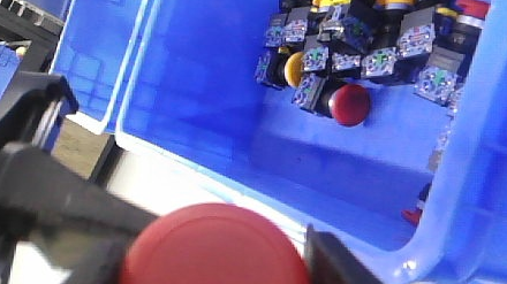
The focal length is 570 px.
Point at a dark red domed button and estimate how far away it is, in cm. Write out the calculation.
Position in the image: (349, 101)
Edges: (350, 84), (350, 125)
Size in pixels = 125 - 84 = 41 px
Physical size: about 3.7 cm
Depth = focal length * physical size / size in pixels = 570 * 3.7 / 41 = 51.4 cm
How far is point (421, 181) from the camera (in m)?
0.439
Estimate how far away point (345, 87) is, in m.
0.504
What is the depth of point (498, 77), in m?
0.219
